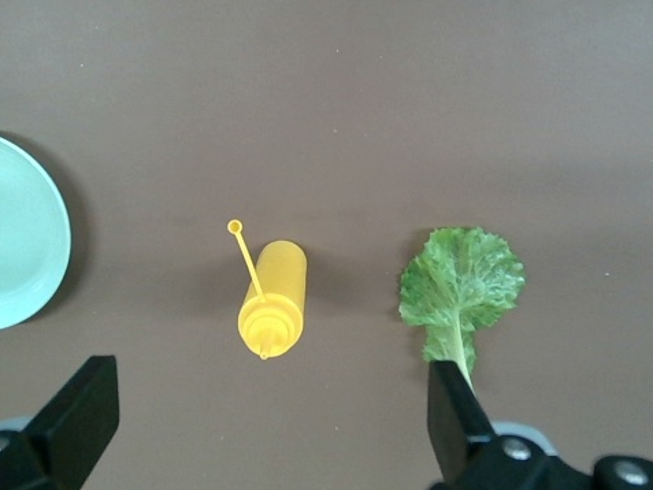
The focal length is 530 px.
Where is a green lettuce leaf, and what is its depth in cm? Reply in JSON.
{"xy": [466, 278], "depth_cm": 50.4}
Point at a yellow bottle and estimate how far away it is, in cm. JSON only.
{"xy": [271, 314], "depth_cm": 37.4}
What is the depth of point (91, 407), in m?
0.132
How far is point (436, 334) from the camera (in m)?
0.510
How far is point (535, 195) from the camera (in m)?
0.507
